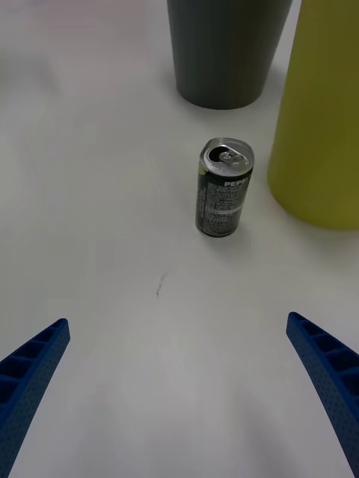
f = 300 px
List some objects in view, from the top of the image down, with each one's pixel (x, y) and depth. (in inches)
- dark gray cup: [224, 51]; 16.0 in
- yellow-green cup: [313, 170]; 11.7 in

